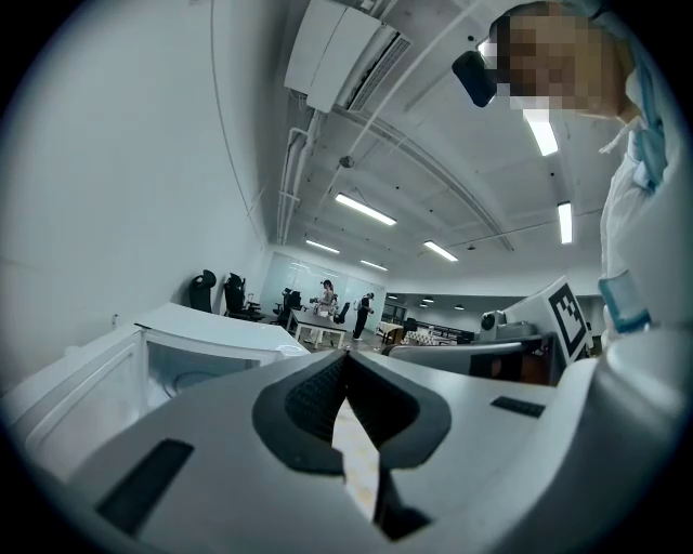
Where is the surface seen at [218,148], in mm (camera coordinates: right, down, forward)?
(-994, -996, 882)

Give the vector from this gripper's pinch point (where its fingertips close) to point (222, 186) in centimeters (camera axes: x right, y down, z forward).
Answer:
(-119.0, -91.5, 112.3)

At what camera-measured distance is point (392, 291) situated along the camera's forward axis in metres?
5.403

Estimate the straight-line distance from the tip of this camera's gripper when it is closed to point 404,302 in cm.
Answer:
567.5

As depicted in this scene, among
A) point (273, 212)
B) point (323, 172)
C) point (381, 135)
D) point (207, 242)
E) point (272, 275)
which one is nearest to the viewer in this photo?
point (207, 242)

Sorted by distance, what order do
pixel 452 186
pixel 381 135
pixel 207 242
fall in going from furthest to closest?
pixel 452 186 > pixel 381 135 > pixel 207 242

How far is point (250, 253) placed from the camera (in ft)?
10.993

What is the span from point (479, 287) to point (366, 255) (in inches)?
148.62

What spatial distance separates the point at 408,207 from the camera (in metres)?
3.528

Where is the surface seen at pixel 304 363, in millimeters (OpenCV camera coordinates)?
(-24, 51, 88)

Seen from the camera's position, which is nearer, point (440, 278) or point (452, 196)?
point (452, 196)

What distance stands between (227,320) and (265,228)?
13.418ft

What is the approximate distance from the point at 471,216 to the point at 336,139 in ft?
10.762

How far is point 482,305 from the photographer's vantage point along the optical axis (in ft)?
13.911

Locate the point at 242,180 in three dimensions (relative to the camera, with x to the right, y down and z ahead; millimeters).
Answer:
(-1223, -1135, 1574)

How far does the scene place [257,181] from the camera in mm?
2067

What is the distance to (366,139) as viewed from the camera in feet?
7.161

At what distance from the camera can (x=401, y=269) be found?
18.361 feet

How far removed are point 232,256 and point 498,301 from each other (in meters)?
6.796

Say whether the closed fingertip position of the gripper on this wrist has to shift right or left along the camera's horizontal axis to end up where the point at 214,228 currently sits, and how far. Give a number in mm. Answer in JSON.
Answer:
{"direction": "left", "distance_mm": 1376}

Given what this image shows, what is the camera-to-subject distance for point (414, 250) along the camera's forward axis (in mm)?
5321

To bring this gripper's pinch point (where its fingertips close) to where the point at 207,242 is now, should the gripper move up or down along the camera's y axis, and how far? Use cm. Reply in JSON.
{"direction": "up", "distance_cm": 39.2}

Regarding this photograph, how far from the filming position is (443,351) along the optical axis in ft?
0.304

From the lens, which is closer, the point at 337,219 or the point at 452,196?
the point at 452,196

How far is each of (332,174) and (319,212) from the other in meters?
1.641

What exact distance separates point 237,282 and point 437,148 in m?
3.582
